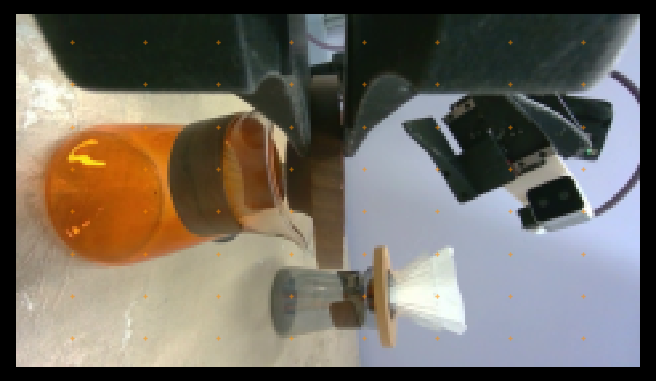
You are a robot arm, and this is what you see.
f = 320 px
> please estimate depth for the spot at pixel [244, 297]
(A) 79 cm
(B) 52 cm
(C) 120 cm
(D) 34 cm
(D) 34 cm
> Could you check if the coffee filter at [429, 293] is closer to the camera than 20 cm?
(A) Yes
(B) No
(B) No
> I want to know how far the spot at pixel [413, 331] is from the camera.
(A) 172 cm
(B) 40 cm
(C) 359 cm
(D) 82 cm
(D) 82 cm
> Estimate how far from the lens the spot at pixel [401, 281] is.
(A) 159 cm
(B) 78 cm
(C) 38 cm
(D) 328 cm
(C) 38 cm
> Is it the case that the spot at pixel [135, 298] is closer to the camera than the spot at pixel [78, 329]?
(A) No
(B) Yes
(A) No
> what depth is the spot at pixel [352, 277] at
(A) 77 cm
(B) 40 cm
(B) 40 cm
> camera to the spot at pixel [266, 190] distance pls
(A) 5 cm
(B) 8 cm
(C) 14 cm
(C) 14 cm
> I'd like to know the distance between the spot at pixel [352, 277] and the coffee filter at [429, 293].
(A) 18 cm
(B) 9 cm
(B) 9 cm
